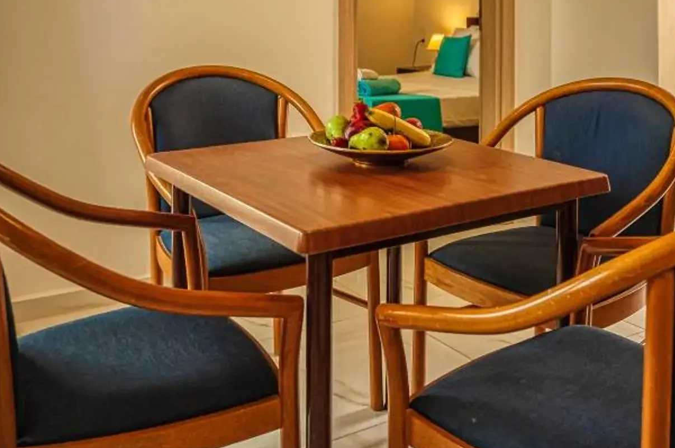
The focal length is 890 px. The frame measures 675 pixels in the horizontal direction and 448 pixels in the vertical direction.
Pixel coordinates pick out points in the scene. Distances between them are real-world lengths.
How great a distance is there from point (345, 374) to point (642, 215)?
1063mm

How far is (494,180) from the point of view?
5.51 feet

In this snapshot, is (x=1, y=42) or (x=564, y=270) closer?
(x=564, y=270)

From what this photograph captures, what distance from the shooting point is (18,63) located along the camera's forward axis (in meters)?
3.05

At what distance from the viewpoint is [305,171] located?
1837 mm

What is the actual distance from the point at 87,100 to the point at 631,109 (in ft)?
6.26

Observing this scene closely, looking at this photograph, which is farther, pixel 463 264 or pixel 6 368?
pixel 463 264

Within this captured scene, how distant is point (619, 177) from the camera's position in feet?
7.15

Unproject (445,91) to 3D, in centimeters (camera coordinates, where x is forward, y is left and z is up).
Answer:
(574, -72, 88)

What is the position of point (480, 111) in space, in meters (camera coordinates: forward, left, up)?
(4.72, -0.78, 0.61)

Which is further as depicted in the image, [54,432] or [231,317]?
[231,317]

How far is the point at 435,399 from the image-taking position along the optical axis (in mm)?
1398

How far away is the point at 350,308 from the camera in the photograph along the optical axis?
3.29 metres

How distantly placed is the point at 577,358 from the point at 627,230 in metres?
0.68

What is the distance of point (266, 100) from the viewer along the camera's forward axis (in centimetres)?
271

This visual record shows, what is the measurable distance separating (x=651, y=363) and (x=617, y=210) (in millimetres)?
1219

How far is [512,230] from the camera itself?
2.38 metres

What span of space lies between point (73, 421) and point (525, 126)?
3.36m

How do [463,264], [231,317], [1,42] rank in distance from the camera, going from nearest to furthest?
[231,317]
[463,264]
[1,42]

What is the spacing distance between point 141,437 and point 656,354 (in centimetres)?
79

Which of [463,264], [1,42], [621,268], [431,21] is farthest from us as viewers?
[431,21]

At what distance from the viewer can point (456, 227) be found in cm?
150

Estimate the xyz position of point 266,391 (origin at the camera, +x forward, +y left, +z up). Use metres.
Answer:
(1.52, 0.11, -0.27)
